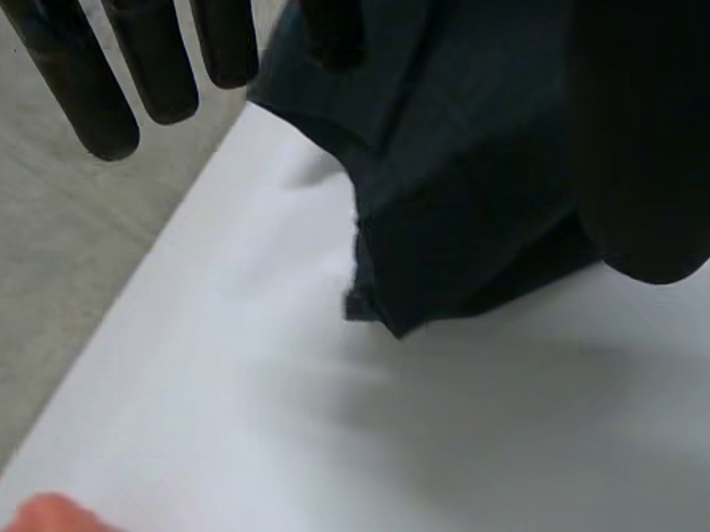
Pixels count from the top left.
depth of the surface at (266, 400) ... 10.1 in
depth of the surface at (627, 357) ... 6.2 in
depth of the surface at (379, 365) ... 8.6 in
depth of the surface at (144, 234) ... 22.5 in
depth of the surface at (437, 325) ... 8.3 in
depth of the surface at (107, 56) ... 21.8 in
